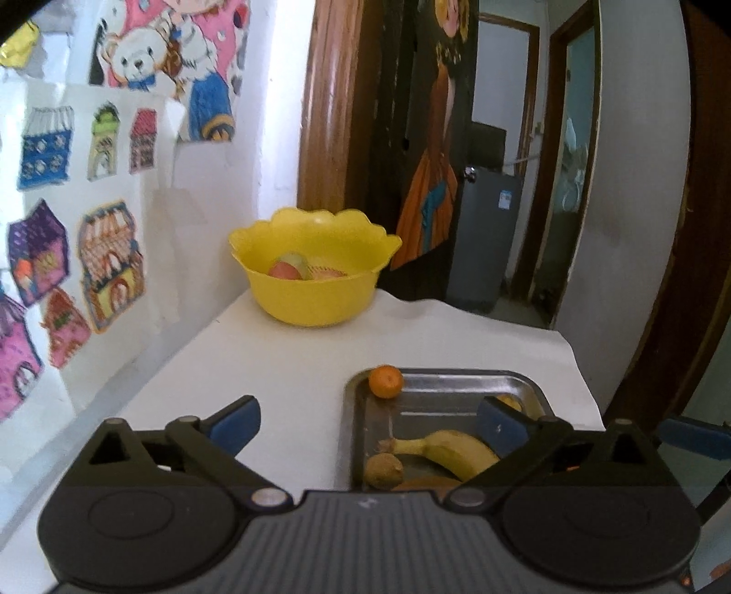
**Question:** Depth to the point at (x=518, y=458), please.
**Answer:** roughly 2.8 in

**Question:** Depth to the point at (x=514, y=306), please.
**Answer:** roughly 86.2 in

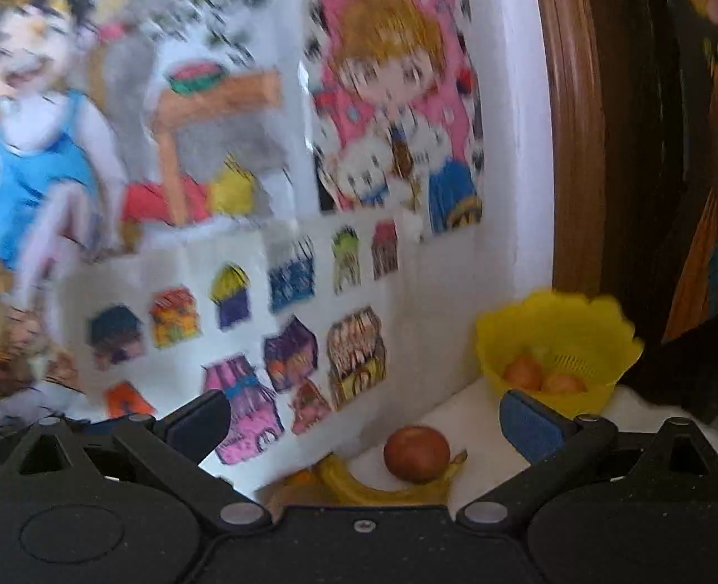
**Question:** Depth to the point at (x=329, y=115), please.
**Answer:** roughly 14.6 in

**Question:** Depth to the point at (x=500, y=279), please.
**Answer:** roughly 23.9 in

